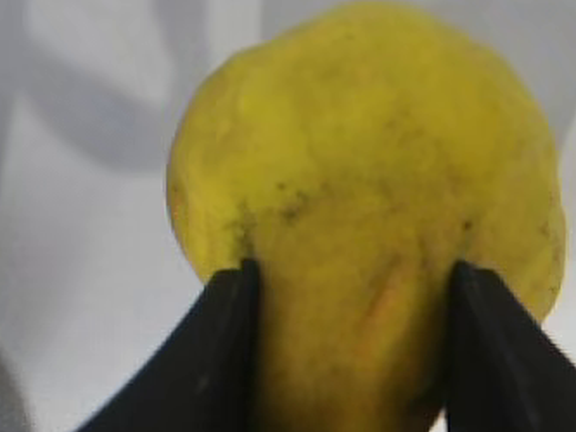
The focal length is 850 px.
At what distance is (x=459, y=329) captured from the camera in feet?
0.345

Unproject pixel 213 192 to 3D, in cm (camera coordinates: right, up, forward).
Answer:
(-1.1, 0.3, 12.3)

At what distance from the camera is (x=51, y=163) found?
0.217 metres

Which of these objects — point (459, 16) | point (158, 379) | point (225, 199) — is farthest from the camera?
point (459, 16)

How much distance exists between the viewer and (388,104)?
0.117m

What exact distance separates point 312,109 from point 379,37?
1.6 cm

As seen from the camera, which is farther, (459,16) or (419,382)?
(459,16)

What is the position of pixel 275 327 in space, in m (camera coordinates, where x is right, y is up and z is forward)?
(-0.001, -0.014, 0.109)

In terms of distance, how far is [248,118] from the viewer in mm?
122

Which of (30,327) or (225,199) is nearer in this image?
(225,199)

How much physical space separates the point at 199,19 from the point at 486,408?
129 millimetres

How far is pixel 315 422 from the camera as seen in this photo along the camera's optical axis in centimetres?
10.5

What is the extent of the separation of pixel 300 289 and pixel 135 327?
12.2cm

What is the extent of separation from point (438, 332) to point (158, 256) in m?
0.116

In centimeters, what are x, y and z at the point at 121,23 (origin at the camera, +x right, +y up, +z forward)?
(-3.9, 4.6, 20.2)

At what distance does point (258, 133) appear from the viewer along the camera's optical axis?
0.120 metres

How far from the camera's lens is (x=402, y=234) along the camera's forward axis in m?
0.111

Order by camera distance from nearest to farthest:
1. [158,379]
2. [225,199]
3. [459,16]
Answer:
[158,379], [225,199], [459,16]

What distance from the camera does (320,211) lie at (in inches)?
4.45

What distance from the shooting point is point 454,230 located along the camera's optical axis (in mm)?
114

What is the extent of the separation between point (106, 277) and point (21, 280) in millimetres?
25

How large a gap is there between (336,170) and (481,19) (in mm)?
84
